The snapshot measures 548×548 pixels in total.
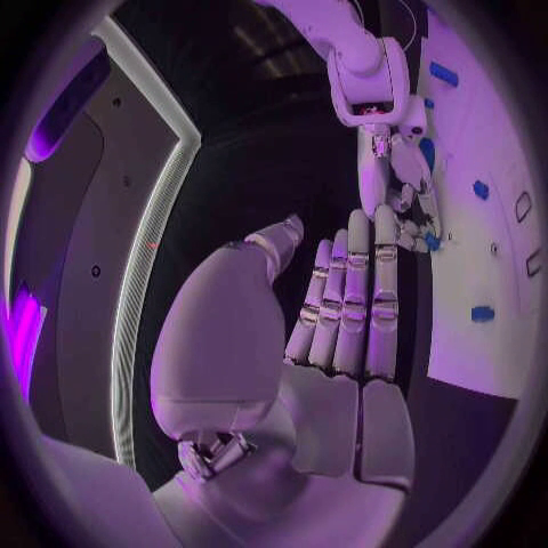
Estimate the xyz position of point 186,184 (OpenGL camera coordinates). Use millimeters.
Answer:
(-798, 638, -1164)

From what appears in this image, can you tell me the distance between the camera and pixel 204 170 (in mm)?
1092

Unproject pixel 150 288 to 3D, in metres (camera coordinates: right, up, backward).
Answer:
(-0.990, -0.092, -0.980)

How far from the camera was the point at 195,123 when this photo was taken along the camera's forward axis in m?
1.259

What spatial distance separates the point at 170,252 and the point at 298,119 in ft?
3.810

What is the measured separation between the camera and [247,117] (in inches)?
43.77

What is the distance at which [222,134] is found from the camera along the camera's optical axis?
1195 mm

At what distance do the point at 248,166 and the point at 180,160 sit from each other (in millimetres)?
869

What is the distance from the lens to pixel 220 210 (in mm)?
859

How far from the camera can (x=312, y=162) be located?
2.301 ft

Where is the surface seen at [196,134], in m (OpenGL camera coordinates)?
(-0.854, 1.205, -1.286)

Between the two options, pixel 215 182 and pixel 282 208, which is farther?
pixel 215 182

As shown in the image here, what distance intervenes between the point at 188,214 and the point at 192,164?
1.949ft

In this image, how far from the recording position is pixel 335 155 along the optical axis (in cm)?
66.1

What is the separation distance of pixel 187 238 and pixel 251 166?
55.7 cm

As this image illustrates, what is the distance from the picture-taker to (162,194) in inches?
42.19

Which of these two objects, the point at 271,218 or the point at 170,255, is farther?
the point at 170,255

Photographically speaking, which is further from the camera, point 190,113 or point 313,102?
point 190,113

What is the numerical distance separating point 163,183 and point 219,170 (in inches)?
23.19

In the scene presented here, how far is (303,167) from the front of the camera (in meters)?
0.716

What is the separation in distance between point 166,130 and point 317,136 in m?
1.396
